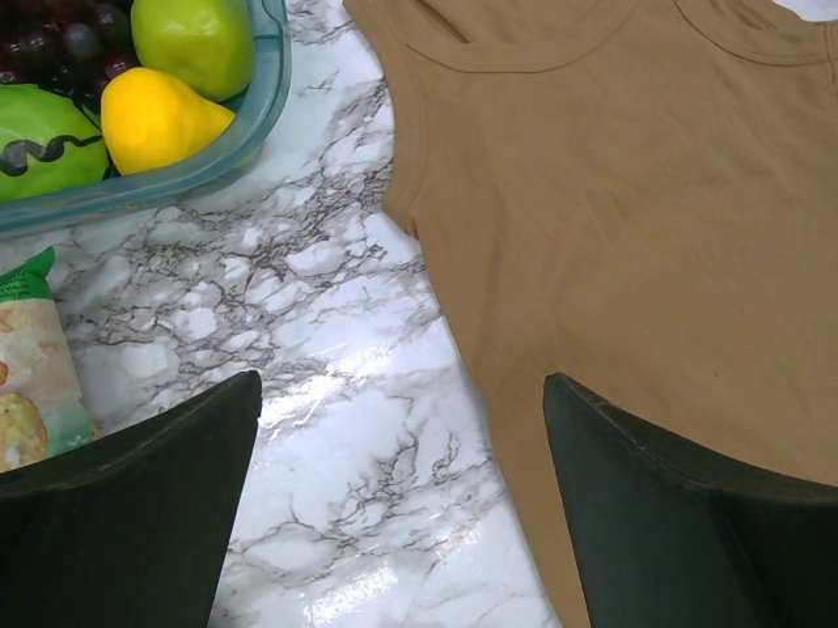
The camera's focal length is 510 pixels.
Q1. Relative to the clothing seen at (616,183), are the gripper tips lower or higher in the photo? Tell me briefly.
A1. The gripper tips are lower in the photo.

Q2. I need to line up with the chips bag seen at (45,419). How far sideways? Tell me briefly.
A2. Roughly 7.7 inches left for the chips bag seen at (45,419).

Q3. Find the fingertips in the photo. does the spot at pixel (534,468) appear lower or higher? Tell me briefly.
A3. The spot at pixel (534,468) is lower in the photo.

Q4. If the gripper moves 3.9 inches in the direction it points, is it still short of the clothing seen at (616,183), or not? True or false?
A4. true

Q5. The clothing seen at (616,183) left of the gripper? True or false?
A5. false

